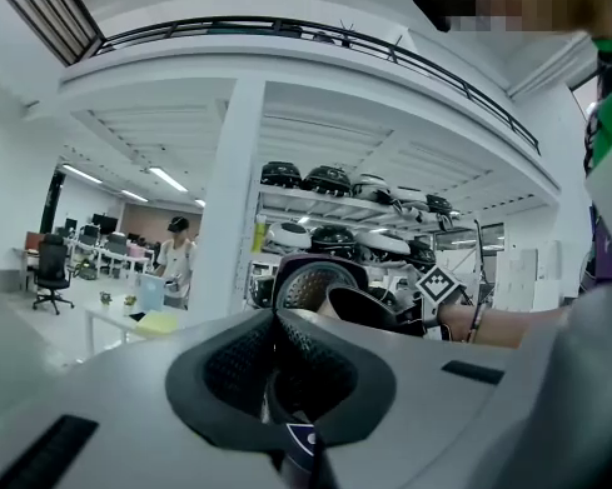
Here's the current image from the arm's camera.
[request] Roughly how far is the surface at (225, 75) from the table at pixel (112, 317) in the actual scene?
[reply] 2.061 m
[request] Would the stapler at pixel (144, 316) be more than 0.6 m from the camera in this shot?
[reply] no stapler in this image
